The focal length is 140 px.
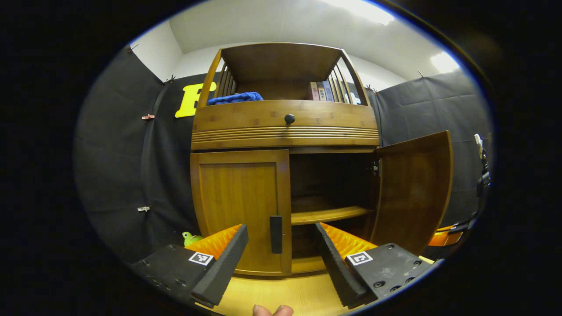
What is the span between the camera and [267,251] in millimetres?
353

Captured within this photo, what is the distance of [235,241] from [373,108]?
155.2 cm

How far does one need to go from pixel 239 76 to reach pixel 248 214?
85.3 cm

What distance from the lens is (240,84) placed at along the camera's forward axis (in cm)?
78.1

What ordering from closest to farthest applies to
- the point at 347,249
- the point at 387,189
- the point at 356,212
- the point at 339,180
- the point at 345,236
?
the point at 347,249 → the point at 345,236 → the point at 387,189 → the point at 356,212 → the point at 339,180

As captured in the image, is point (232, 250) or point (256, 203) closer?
point (232, 250)

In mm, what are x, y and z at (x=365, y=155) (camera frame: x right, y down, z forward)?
(296, -20, 429)

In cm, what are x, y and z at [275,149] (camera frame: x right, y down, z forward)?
(-1.4, -3.3, 37.0)

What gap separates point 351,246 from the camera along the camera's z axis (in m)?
0.083

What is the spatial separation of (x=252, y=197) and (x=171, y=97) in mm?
1093

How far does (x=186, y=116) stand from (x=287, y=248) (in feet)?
3.329

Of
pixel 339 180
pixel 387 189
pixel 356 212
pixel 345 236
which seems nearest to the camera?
pixel 345 236

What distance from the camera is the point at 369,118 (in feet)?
1.209

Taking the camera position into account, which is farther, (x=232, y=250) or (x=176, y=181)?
(x=176, y=181)

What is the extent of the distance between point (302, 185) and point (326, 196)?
6.09 inches

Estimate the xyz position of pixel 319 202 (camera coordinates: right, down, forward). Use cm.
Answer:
(16.0, 19.5, 53.4)

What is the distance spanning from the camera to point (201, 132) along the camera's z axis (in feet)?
1.164

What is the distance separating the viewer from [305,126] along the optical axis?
366 mm

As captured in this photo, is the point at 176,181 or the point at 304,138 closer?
the point at 304,138

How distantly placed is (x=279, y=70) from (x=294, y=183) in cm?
74.3

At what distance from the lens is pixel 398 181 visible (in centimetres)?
26.1

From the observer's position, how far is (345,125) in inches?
14.43

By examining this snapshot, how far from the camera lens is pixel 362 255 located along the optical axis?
6.1 cm
